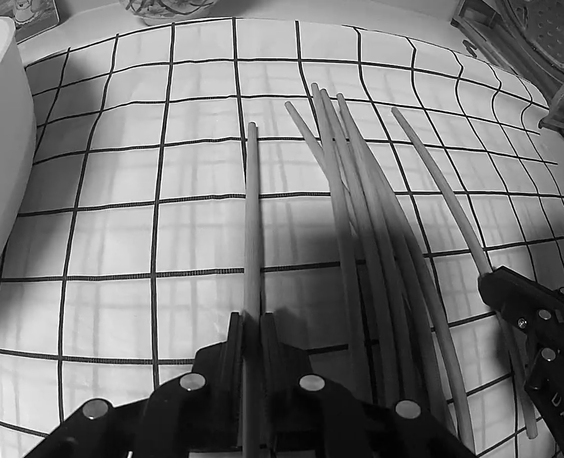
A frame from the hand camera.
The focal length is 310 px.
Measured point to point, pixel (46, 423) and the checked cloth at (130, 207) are 119 mm apart.
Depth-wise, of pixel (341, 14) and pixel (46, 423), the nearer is pixel (46, 423).
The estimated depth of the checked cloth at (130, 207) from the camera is 146 mm.
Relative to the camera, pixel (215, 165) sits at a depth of 164 mm.
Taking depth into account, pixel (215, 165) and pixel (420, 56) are 195 mm apart.
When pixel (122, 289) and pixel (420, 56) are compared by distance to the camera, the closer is pixel (122, 289).
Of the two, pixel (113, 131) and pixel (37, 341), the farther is pixel (113, 131).
